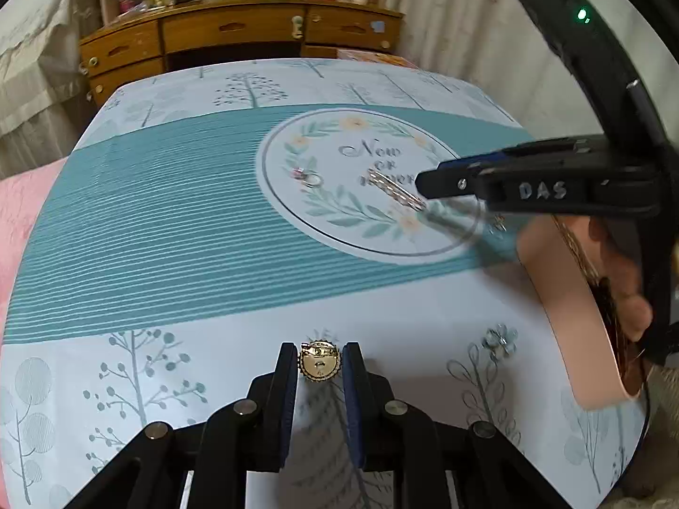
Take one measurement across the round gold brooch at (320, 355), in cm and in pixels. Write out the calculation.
True span ≈ 1.9 cm
Edges: (320, 339), (320, 382)
Span in the image = 382 − 339 = 43 px
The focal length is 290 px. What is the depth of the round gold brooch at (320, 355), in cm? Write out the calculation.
Depth = focal length × true span ÷ span in the image = 290 × 1.9 ÷ 43 = 12.8 cm
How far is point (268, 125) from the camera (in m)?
0.25
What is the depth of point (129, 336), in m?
0.14
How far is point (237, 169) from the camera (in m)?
0.21
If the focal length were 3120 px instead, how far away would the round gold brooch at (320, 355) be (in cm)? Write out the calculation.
Depth = focal length × true span ÷ span in the image = 3120 × 1.9 ÷ 43 = 137.9 cm
